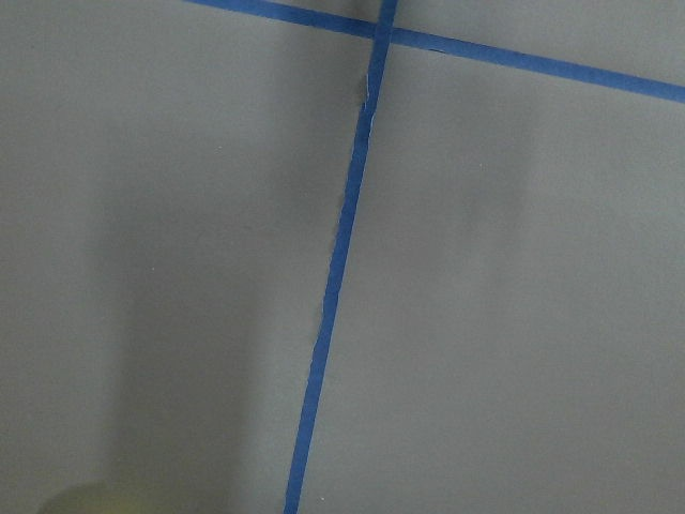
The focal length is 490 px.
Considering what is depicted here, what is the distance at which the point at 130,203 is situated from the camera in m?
0.32

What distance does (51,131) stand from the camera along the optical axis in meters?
0.32

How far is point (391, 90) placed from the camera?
1.047ft

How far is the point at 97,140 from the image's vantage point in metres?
0.32

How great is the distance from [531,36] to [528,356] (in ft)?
0.69

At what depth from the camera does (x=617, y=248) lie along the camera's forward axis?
1.084ft

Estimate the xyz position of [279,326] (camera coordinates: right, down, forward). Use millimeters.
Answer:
(-43, 47, 330)

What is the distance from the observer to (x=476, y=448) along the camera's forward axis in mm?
339

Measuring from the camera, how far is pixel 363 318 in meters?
0.33

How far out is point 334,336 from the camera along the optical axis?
0.33 m

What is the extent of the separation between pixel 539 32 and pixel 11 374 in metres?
0.41

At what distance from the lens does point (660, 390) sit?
33.9cm

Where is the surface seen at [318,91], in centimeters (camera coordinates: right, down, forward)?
(-1.6, -10.5, 31.9)

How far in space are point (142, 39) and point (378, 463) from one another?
0.32 m

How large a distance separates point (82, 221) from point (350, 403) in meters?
0.21

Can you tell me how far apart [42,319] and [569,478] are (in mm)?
373

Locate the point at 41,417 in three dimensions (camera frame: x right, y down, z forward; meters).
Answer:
(-0.203, 0.109, 0.331)

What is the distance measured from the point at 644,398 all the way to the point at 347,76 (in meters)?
0.30
